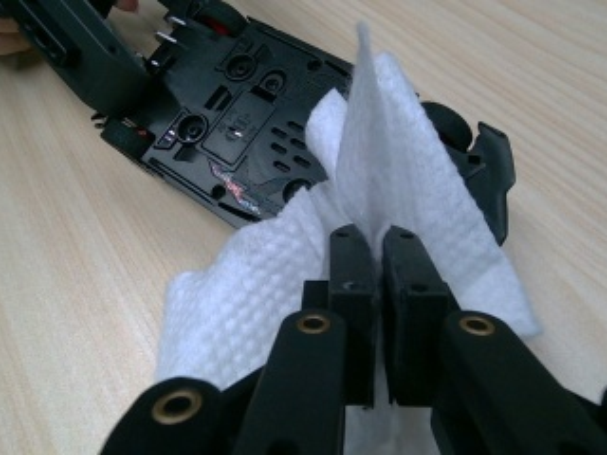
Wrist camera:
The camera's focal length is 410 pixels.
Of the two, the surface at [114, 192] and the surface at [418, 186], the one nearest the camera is the surface at [418, 186].
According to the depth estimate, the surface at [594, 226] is 137 mm from the camera.
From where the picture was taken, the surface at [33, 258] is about 159 mm away.
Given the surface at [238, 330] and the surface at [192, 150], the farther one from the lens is the surface at [192, 150].
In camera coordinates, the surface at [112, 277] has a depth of 151 mm.
